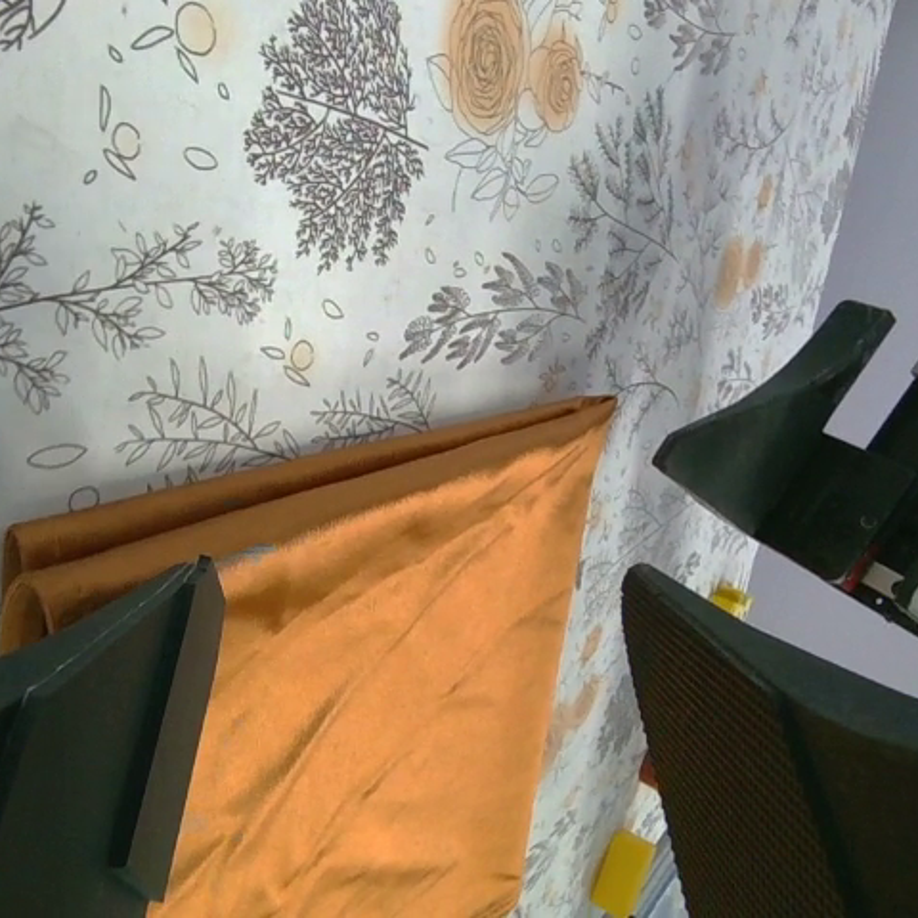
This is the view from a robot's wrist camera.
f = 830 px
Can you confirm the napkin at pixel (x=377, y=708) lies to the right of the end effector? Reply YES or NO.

NO

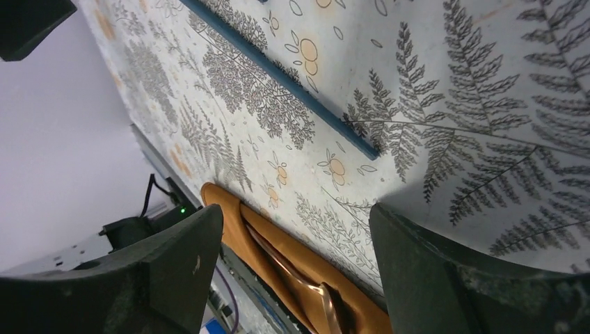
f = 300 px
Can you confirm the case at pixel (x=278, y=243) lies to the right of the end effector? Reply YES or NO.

NO

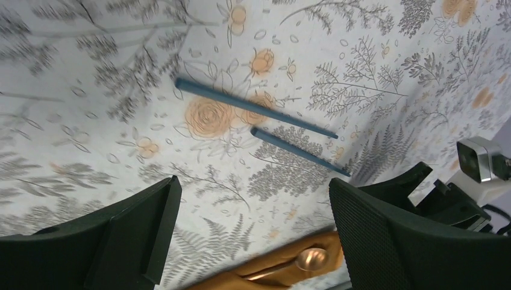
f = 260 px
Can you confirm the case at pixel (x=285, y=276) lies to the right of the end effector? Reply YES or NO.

YES

